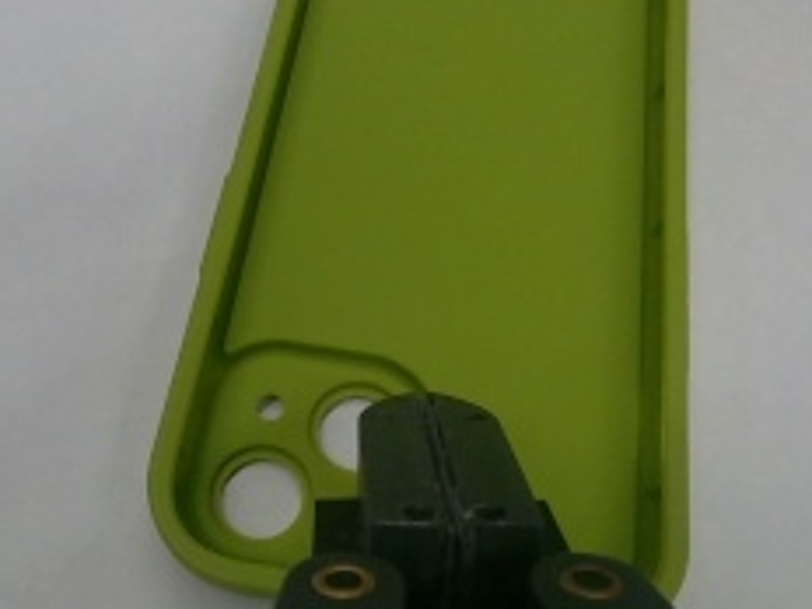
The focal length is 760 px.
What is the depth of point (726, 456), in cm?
12.3
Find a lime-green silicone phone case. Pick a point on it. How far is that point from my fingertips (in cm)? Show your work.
Where the fingertips would meet: at (409, 466), depth ~ 11.4 cm
Lime-green silicone phone case: at (442, 257), depth ~ 13.1 cm
Forward = object depth - fingertip depth = 13.1 - 11.4 = 1.7 cm
Right of the fingertips ~ 0.7 cm
Down from the fingertips ~ -3.5 cm
Distance = sqrt(forward**2 + right**2 + down**2) = sqrt(1.7**2 + 0.7**2 + (-3.5)**2) = 4.0 cm
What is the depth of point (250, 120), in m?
0.13
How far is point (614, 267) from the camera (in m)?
0.13
